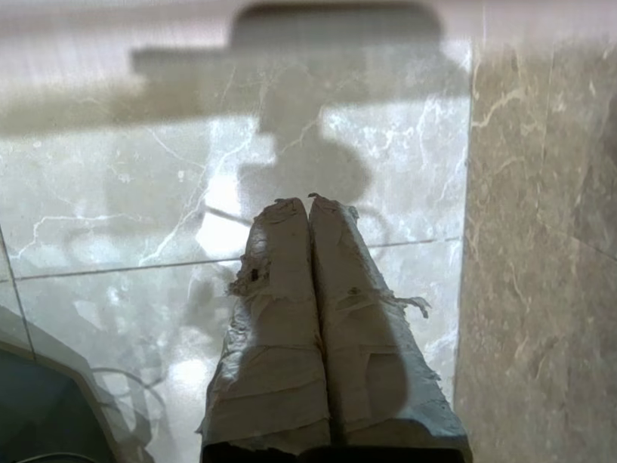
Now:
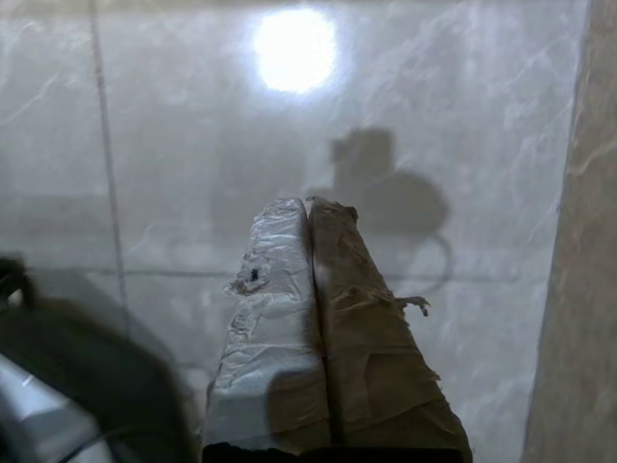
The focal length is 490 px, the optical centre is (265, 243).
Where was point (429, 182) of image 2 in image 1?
[336, 147]
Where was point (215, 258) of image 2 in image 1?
[118, 251]
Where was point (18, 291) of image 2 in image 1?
out of view
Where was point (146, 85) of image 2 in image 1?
[9, 63]
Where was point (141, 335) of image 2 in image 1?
[47, 344]
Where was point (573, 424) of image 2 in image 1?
[496, 377]
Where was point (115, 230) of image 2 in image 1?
out of view
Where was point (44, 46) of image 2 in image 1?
out of view
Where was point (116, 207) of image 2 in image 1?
out of view
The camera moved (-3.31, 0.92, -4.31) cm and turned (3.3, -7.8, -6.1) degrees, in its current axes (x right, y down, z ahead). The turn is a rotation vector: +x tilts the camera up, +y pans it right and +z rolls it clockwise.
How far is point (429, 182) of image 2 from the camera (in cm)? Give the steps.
In image 1: (336, 147)
Lens distortion: small
Corrected for the turn = (336, 147) rotated by (-3.3, 7.8, 6.1) degrees = (413, 185)
Shift in x = 413 - 429 = -16 px
Pixels from centre = 413 - 265 = 148 px
Depth = (focal length * move right - pixels from centre * move ahead) / shift = (490 * (-3.31) - 148 * (-4.31)) / (-16) = (-1621.9 - (-637.88)) / (-16) = -984.02 / (-16) = 61.5 cm
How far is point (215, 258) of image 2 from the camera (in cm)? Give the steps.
In image 1: (118, 251)
Lens distortion: small
Corrected for the turn = (118, 251) rotated by (-3.3, 7.8, 6.1) degrees = (186, 267)
Shift in x = 186 - 215 = -29 px
Pixels from centre = 186 - 265 = -79 px
Depth = (focal length * move right - pixels from centre * move ahead) / shift = (490 * (-3.31) - (-79) * (-4.31)) / (-29) = (-1621.9 - 340.49) / (-29) = -1962.39 / (-29) = 67.7 cm
